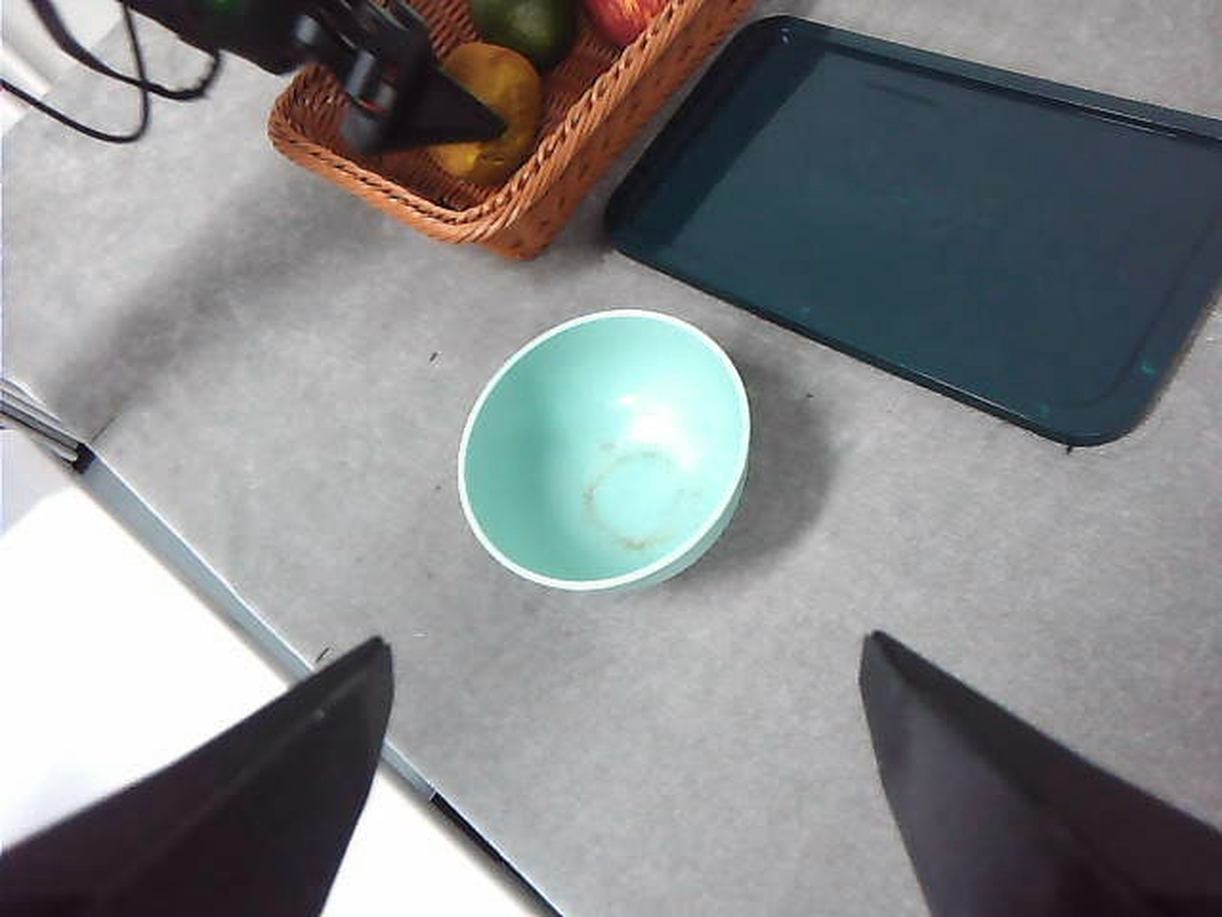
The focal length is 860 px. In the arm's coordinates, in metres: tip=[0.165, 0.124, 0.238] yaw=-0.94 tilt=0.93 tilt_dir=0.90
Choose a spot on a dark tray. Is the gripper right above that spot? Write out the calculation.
Dark tray: at (936, 218)
Spot straight below the gripper: (828, 832)
Error right in the picture ~ 0.076 m
Error up in the picture ~ 0.253 m
Picture right, in the arm's axes = (cos(yaw), sin(yaw)) = (cos(-0.94), sin(-0.94)) = (0.590, -0.808)
Picture up, in the arm's axes = (-sin(yaw), cos(yaw)) = (0.808, 0.590)
Move = error right * picture right + error up * picture up = 0.076 * (0.590, -0.808) + 0.253 * (0.808, 0.590) = (0.249, 0.088) m
Target = tip + move = (0.165, 0.124) + (0.249, 0.088) = (0.414, 0.212) m
Length of the move = sqrt(0.249**2 + 0.088**2) = 0.264 m
Lined up (within 0.02 m)? 0.264 >= 0.02, so no
